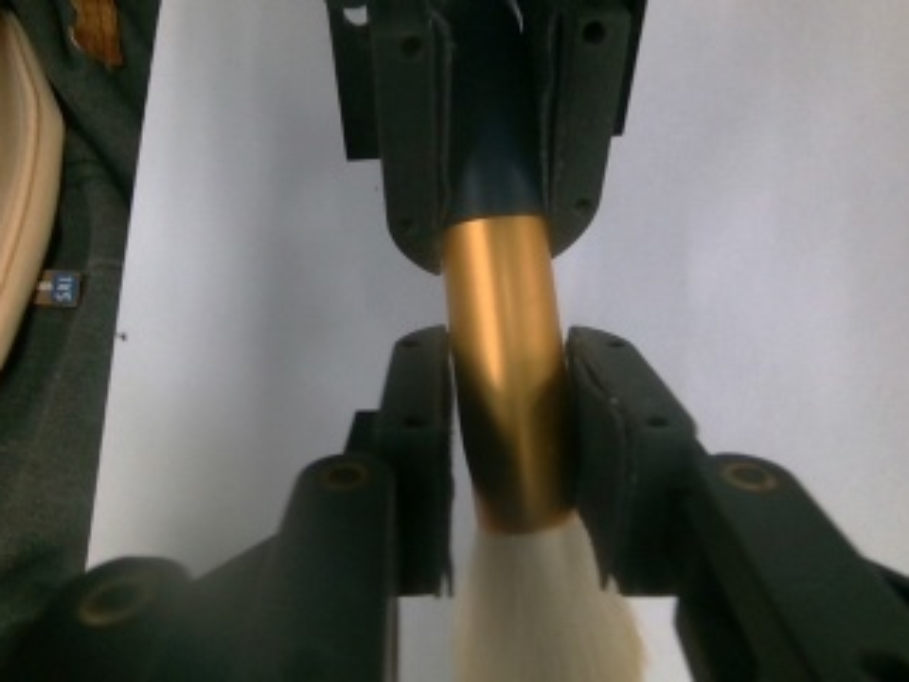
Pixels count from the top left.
the copper ferrule breadth (centimetres) = 1.4
the copper ferrule camera depth (centimetres) = 8.3
max dimension of the copper ferrule (centimetres) = 4.1
